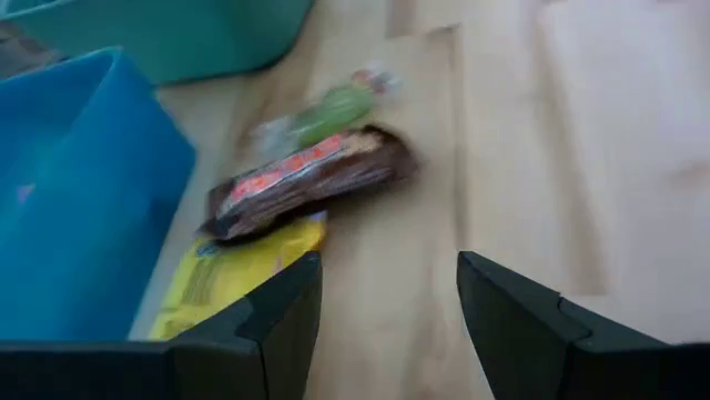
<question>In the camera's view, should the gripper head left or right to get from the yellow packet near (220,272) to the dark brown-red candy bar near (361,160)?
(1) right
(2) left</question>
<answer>1</answer>
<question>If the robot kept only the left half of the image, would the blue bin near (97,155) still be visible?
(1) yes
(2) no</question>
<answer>1</answer>
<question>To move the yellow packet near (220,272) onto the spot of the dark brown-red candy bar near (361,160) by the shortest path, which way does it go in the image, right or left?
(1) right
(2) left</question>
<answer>1</answer>
